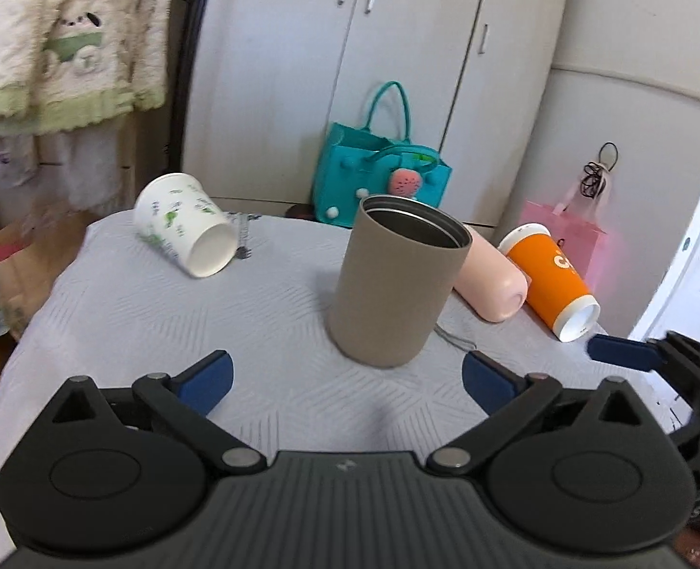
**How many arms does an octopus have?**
An octopus has eight arms.

**Depth to the taupe metal cup at [395, 281], please. (Unit: cm)**
20.7

**The pink cup at [491, 281] is how far from the orange cup at [551, 281], in cm?**
9.4

**How far is the point at [134, 148] from where the picture was taken, in cm?**
83.6

**Is the orange cup at [551, 281] or the pink bag at [565, 233] the nearer one?**
orange cup

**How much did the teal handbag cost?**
Can't tell from the photo.

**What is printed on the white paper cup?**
It has green, leafy-looking markings.

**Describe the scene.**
A gripper with dark blue pads faces a pale table where a taupe tumbler stands upright and several other cups or containers lie on their sides. A teal handbag sits at the back in front of white cabinets. A pink bag is on the right, and fluffy clothing hangs on the left.

